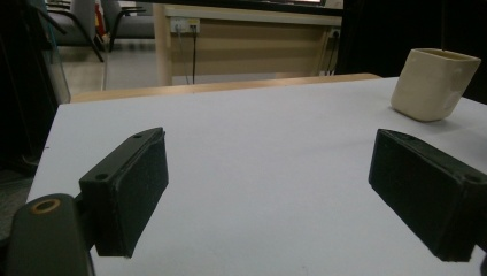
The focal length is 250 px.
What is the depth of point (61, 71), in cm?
154.2
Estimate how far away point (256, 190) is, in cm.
23.6
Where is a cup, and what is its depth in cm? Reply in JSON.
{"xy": [439, 71], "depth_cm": 37.9}
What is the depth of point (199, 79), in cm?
170.1
